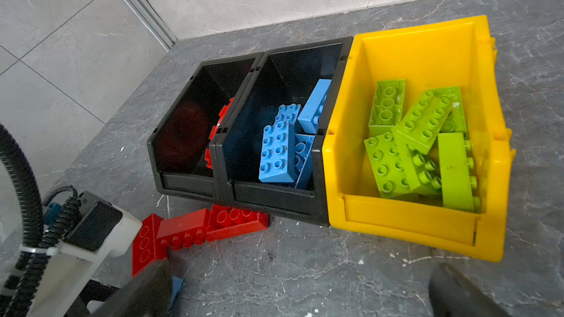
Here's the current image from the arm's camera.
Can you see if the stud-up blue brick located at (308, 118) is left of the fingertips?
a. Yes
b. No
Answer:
b
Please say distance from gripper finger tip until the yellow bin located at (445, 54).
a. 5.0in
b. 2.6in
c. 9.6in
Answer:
c
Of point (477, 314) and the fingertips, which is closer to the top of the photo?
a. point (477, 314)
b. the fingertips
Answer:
b
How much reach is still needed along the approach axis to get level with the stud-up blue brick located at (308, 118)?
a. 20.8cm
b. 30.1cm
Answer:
a
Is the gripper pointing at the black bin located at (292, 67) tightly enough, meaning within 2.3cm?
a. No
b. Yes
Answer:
b
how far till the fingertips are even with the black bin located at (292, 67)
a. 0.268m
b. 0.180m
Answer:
a
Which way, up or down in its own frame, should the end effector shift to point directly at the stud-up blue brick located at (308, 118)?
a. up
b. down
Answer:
b
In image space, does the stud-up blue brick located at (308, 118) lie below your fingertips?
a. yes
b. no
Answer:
b
